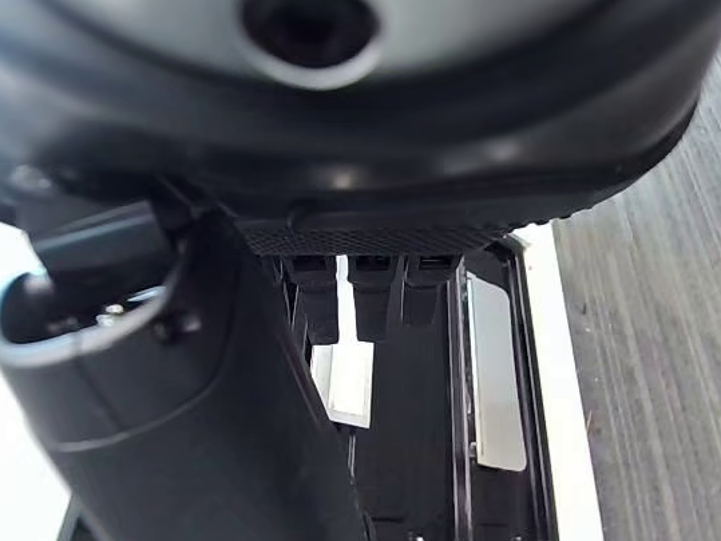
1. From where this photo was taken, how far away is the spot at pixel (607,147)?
6.0 centimetres.
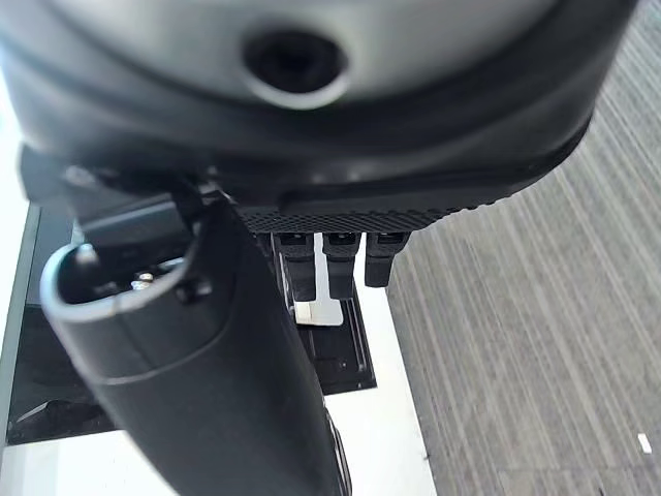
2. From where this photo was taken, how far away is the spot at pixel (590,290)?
57.9 centimetres.
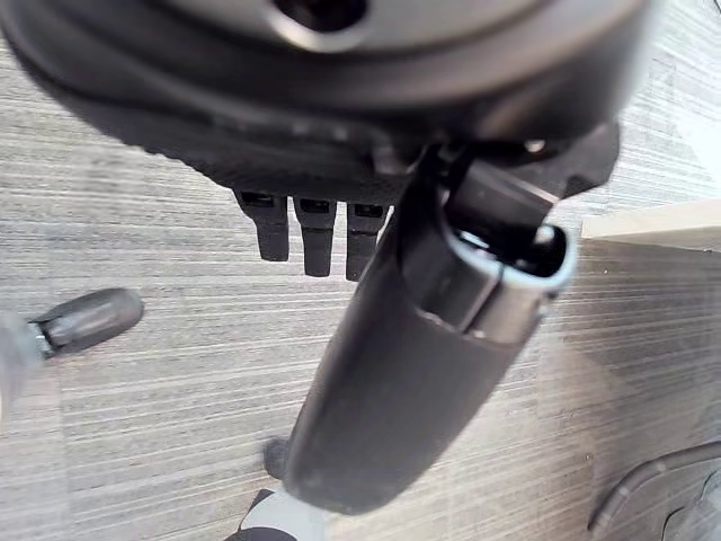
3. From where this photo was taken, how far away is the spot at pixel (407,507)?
75.7 centimetres.
